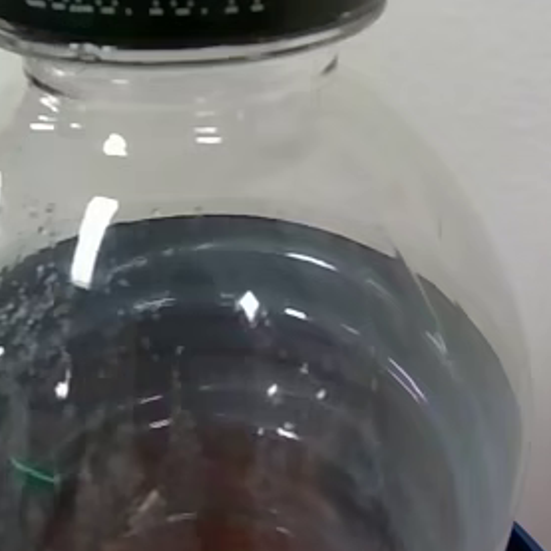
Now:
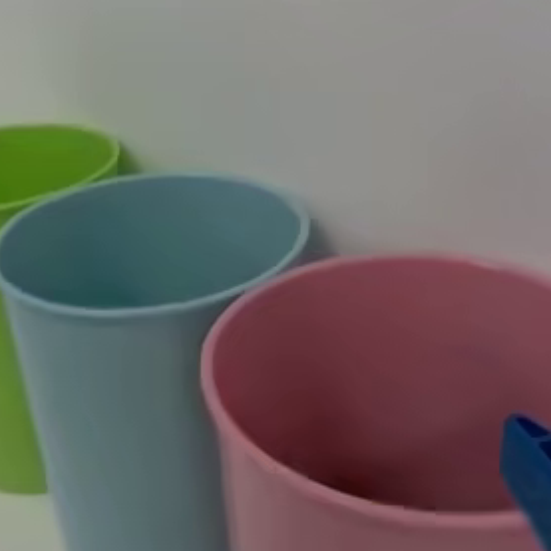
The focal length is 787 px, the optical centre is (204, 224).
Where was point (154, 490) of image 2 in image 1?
out of view
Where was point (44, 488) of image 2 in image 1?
out of view
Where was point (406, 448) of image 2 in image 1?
out of view
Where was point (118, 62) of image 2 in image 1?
out of view
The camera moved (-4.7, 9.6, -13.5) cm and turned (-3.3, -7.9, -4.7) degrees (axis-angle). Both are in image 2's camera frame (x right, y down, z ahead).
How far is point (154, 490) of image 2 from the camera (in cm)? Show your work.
Same point in image 1: out of view, so can't triangulate
Estimated depth ≈ 38.2 cm
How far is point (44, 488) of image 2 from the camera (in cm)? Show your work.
Same point in image 1: out of view, so can't triangulate
Estimated depth ≈ 54.8 cm
